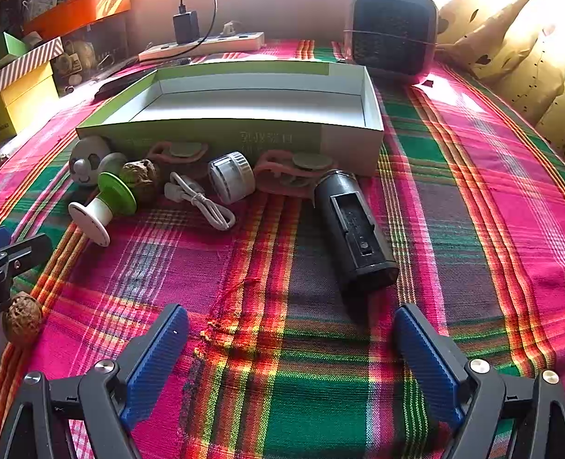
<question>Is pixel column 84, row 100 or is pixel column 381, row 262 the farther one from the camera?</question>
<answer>pixel column 84, row 100</answer>
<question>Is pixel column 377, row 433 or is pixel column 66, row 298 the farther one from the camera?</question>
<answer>pixel column 66, row 298</answer>
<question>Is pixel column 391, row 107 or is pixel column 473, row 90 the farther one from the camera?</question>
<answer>pixel column 473, row 90</answer>
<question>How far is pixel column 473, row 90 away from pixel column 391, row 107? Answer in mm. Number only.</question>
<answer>235</answer>
